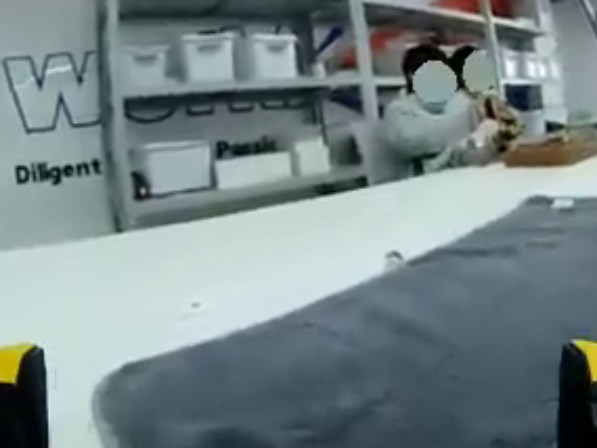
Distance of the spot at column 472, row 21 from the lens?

Approximately 130.6 in.

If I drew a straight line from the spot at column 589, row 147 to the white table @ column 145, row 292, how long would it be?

Roughly 53.2 in in a straight line.

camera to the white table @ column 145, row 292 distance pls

20.6 in, roughly.

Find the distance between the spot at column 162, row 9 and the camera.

About 91.2 in.

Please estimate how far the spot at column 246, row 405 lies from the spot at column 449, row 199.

Around 29.9 in.

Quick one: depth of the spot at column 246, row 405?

Somewhere near 9.9 in.

